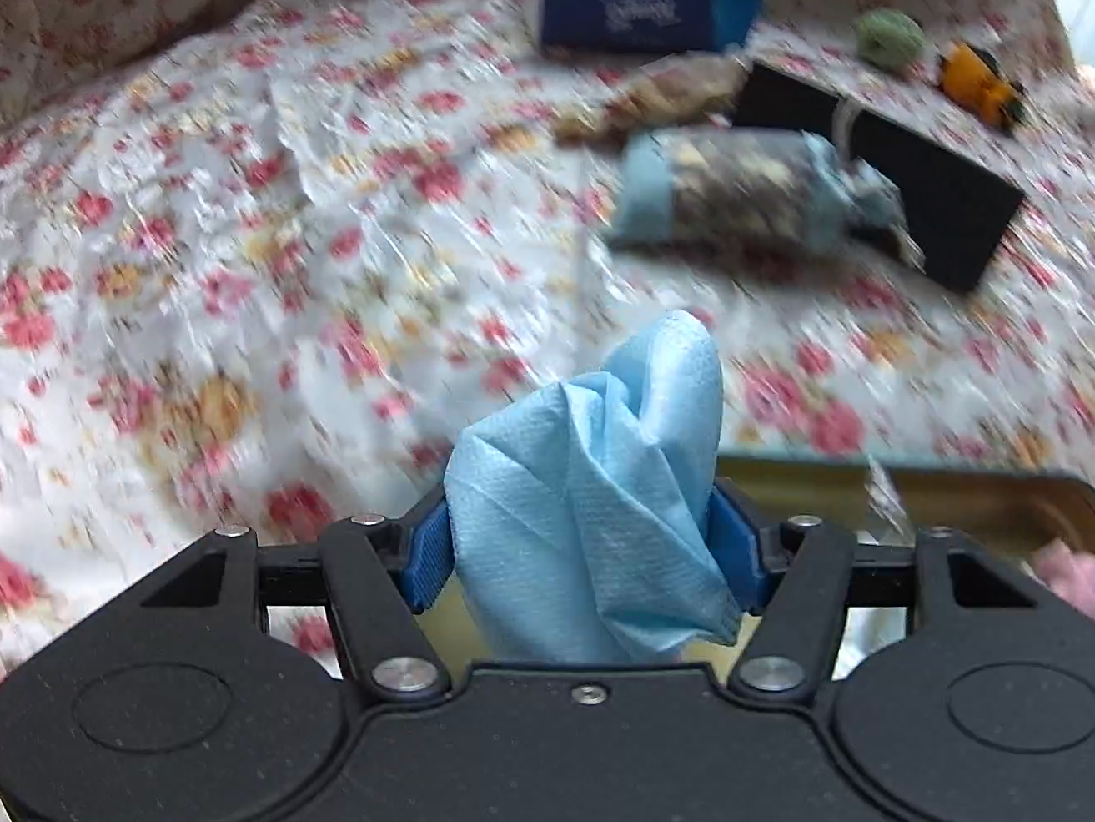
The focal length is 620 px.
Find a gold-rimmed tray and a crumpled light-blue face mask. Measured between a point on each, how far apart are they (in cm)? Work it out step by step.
Gold-rimmed tray: at (952, 481), depth ≈ 21.5 cm
Crumpled light-blue face mask: at (595, 469), depth ≈ 11.1 cm
Difference across the image ≈ 14.8 cm
Depth difference = 21.5 − 11.1 = 10.4 cm
Straight-line distance = √(difference across the image² + depth difference²) = √(14.8² + 10.4²) = 18.1 cm
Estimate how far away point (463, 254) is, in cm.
26.2
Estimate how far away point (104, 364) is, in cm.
20.7
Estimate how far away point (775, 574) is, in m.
0.09
